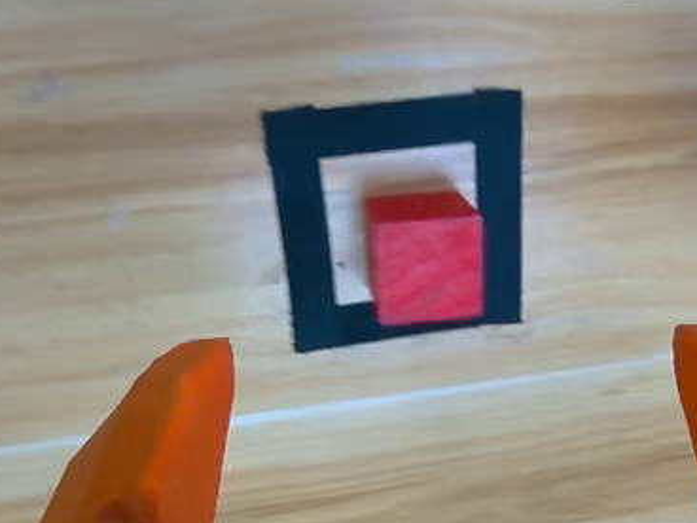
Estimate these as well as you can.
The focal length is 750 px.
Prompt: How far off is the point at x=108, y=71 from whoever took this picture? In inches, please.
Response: approximately 11.2 inches

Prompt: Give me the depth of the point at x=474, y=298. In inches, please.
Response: approximately 11.0 inches

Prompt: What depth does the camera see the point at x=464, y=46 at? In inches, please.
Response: approximately 11.4 inches

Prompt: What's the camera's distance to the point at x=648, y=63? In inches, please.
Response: approximately 11.7 inches

